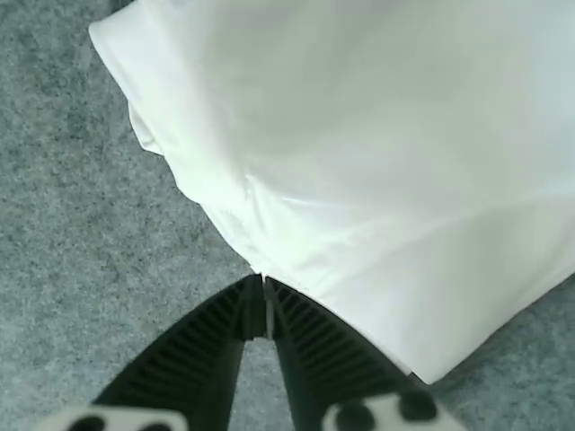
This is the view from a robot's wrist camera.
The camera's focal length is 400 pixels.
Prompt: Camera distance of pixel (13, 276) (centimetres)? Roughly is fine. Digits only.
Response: 19

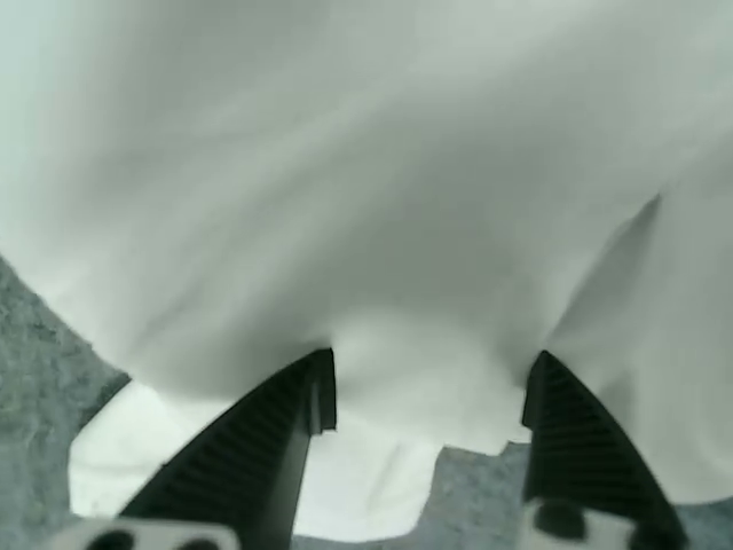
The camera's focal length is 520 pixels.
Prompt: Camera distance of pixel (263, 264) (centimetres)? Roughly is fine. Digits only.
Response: 15

